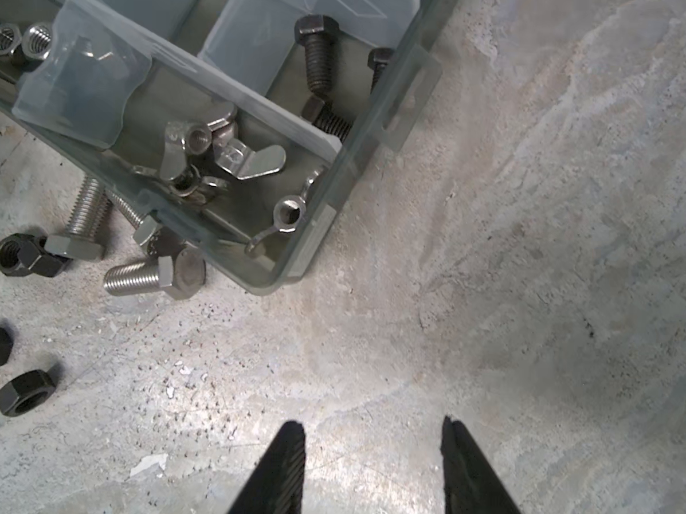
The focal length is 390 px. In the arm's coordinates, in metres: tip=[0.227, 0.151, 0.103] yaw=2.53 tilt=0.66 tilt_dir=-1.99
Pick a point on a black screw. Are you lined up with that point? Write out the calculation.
Black screw: at (317, 29)
Spot straight below the gripper: (391, 367)
Error right in the picture ~ -0.034 m
Error up in the picture ~ 0.158 m
Picture right, in the arm's axes = (cos(yaw), sin(yaw)) = (cos(2.53), sin(2.53)) = (-0.819, 0.574)
Picture up, in the arm's axes = (-sin(yaw), cos(yaw)) = (-0.574, -0.819)
Move = error right * picture right + error up * picture up = -0.034 * (-0.819, 0.574) + 0.158 * (-0.574, -0.819) = (-0.063, -0.149) m
Target = tip + move = (0.227, 0.151) + (-0.063, -0.149) = (0.164, 0.002) m
Distance to move = sqrt((-0.063)**2 + (-0.149)**2) = 0.162 m
Lined up (within 0.02 m)? 0.162 >= 0.02, so no
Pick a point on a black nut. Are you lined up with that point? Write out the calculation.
Black nut: at (30, 387)
Spot straight below the gripper: (391, 367)
Error right in the picture ~ -0.188 m
Error up in the picture ~ -0.011 m
Picture right, in the arm's axes = (cos(yaw), sin(yaw)) = (cos(2.53), sin(2.53)) = (-0.819, 0.574)
Picture up, in the arm's axes = (-sin(yaw), cos(yaw)) = (-0.574, -0.819)
Move = error right * picture right + error up * picture up = -0.188 * (-0.819, 0.574) + (-0.011) * (-0.574, -0.819) = (0.160, -0.099) m
Target = tip + move = (0.227, 0.151) + (0.160, -0.099) = (0.387, 0.052) m
Distance to move = sqrt(0.160**2 + (-0.099)**2) = 0.188 m
Lined up (within 0.02 m)? 0.188 >= 0.02, so no
